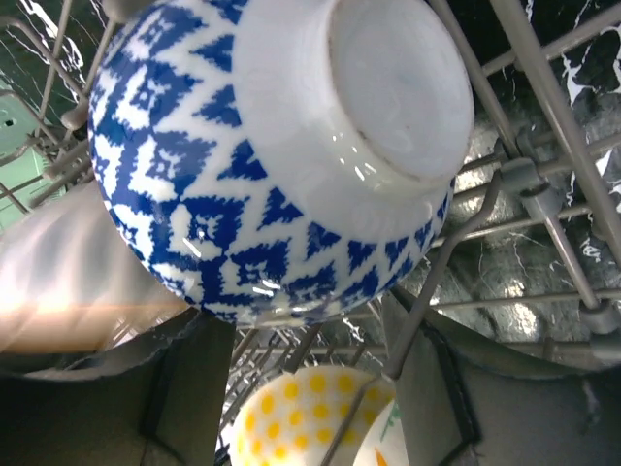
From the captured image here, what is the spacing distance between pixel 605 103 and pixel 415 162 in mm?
103

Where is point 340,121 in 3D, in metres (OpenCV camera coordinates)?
(0.005, -0.024, 0.080)

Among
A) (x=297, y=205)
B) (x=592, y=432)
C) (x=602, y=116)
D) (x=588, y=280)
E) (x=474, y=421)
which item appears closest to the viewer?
(x=592, y=432)

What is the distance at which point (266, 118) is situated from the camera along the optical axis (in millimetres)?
82

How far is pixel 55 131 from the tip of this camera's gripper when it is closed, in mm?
341

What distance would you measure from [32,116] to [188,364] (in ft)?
1.298

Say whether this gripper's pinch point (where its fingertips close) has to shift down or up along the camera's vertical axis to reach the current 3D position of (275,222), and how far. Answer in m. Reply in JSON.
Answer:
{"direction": "up", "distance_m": 0.023}

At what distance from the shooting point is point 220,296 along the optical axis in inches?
3.71

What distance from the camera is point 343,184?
8.7 centimetres

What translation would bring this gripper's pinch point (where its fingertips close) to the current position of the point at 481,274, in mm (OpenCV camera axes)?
(98, 2, 68)

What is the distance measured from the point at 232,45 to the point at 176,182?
0.106 ft

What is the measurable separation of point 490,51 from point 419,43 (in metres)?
0.072

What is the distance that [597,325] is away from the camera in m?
0.195

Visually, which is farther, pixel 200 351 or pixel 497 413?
pixel 200 351

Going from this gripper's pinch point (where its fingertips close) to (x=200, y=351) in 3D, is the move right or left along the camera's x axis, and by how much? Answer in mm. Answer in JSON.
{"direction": "left", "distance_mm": 26}

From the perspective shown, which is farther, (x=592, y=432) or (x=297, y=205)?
(x=297, y=205)

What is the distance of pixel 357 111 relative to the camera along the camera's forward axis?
8.1 centimetres

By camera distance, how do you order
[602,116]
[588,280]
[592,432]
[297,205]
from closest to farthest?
[592,432]
[297,205]
[602,116]
[588,280]

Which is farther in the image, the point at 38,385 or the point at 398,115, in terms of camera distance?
the point at 398,115

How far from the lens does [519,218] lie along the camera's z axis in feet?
0.599

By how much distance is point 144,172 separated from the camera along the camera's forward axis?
86mm

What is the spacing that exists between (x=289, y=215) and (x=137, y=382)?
0.147 ft

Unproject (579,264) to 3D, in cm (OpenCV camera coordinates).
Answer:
(12.9, 1.3, 18.2)

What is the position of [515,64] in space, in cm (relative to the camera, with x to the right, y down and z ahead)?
(7.6, -6.5, 14.2)

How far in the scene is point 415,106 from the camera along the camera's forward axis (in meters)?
0.091

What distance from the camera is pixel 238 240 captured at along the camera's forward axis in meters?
0.087

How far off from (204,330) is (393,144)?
0.065 meters
